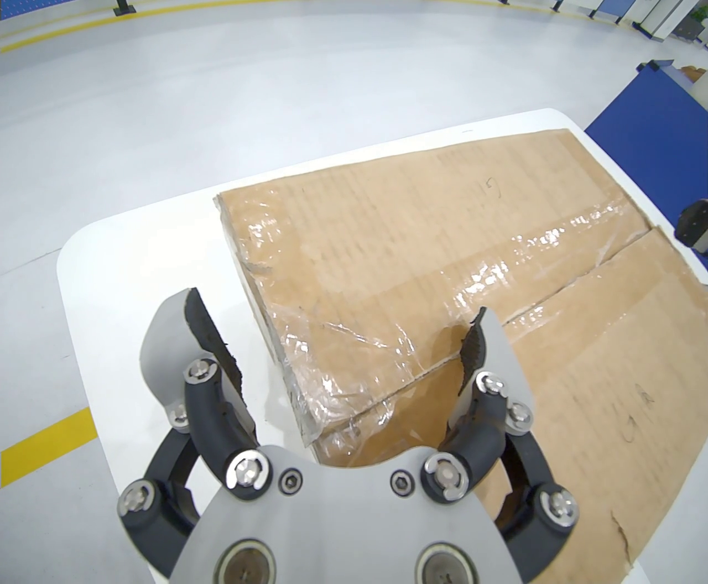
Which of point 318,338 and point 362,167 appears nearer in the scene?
point 318,338

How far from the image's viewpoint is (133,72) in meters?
1.330

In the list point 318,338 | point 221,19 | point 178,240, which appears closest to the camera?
point 318,338

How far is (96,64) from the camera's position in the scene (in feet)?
4.313

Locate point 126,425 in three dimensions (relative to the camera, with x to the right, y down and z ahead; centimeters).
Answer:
(-18.1, 10.6, 20.9)

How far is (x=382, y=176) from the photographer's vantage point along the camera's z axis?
150mm

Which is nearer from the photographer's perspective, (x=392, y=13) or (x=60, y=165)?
(x=60, y=165)

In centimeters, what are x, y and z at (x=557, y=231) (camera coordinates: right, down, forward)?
(14.0, -4.3, 16.7)

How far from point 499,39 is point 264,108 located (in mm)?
2724

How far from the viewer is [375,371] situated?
4.19 inches

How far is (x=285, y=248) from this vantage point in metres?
0.119

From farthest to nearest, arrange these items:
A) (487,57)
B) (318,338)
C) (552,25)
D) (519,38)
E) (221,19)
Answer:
(552,25) → (519,38) → (487,57) → (221,19) → (318,338)

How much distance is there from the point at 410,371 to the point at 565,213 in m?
0.168

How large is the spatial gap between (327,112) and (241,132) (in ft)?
1.617

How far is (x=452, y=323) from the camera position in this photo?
0.125 metres

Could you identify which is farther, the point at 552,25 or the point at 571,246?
the point at 552,25

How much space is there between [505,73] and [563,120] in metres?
2.264

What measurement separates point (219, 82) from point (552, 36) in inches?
160.65

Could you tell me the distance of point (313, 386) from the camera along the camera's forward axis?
99mm

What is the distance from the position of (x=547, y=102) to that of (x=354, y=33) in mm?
1663

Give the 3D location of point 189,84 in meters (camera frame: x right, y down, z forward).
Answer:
(-0.833, -1.146, 1.349)

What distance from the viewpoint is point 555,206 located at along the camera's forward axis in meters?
0.177

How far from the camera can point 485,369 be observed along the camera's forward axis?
0.090 metres
